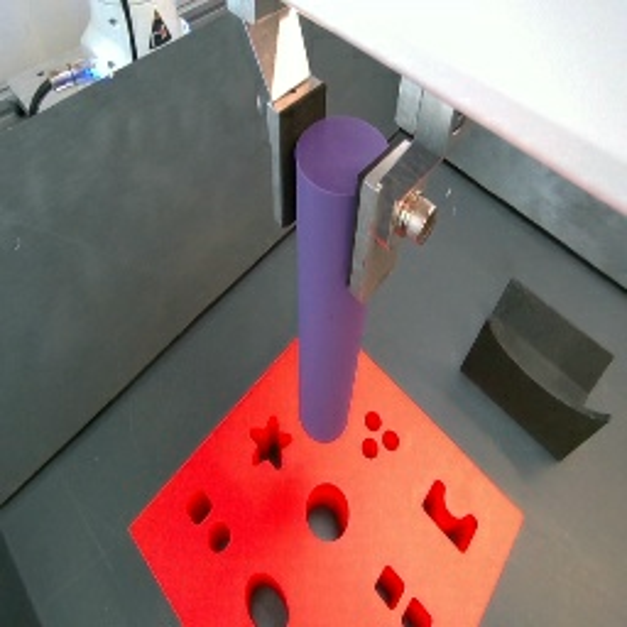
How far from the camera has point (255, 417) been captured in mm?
345

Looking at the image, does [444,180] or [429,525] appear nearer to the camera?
[429,525]

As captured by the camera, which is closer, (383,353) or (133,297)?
(133,297)

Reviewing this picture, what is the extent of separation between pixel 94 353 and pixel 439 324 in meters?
0.38

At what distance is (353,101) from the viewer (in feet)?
1.93

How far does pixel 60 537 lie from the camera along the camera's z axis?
339 mm

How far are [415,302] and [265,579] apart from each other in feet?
0.95

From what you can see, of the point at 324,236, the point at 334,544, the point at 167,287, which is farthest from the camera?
the point at 167,287

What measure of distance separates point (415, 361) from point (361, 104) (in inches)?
13.20

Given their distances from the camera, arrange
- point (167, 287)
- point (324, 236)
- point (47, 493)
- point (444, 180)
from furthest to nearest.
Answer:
point (444, 180) → point (167, 287) → point (47, 493) → point (324, 236)

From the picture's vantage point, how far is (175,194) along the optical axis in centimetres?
42.1

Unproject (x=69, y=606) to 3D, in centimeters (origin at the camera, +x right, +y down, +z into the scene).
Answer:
(-19.7, 18.1, 31.6)

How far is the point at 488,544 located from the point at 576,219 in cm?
36.6

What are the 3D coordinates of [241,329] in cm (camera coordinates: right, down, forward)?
(-7.5, 1.1, 44.6)

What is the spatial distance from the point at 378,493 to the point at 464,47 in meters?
0.29

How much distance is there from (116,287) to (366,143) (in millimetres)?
332

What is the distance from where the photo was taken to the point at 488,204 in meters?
0.56

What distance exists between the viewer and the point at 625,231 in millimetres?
462

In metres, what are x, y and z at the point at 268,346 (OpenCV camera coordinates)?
(-0.043, 0.026, 0.437)

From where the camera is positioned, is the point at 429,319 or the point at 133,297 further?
the point at 429,319

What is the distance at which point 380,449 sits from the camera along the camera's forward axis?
336 millimetres

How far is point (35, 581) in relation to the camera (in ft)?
1.06

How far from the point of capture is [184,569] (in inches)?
11.31
